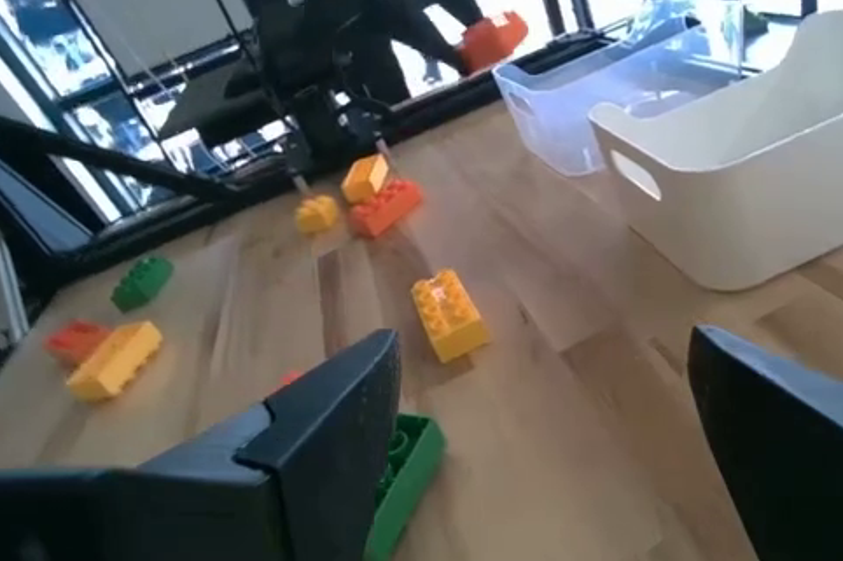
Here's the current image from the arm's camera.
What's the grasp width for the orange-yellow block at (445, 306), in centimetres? That'd be about 3.1 cm.
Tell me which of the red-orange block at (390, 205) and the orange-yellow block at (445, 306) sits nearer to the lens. The orange-yellow block.
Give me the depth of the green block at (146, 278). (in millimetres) The depth is 564 mm.
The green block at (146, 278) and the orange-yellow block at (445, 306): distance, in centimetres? Estimated: 38.3 cm.
